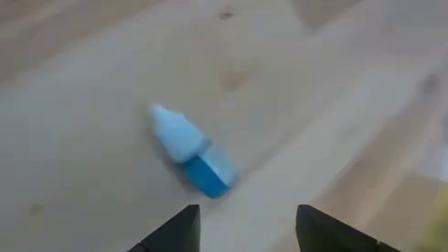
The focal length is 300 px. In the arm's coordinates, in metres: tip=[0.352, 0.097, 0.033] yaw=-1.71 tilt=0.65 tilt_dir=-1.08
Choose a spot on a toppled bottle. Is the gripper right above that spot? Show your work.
Toppled bottle: at (193, 161)
Where the gripper would land: (193, 202)
Gap right in the picture: about -0.007 m
Gap up in the picture: about 0.019 m
Picture right, in the arm's axes = (cos(yaw), sin(yaw)) = (cos(-1.71), sin(-1.71)) = (-0.139, -0.990)
Picture up, in the arm's axes = (-sin(yaw), cos(yaw)) = (0.990, -0.139)
Move = gap right * picture right + gap up * picture up = -0.007 * (-0.139, -0.990) + 0.019 * (0.990, -0.139) = (0.020, 0.004) m
Goal = tip + move = (0.352, 0.097) + (0.020, 0.004) = (0.372, 0.101) m
Distance to move = sqrt(0.020^2 + 0.004^2) = 0.02040 m
Lined up (within 0.02 m)? 0.02040 >= 0.02, so no
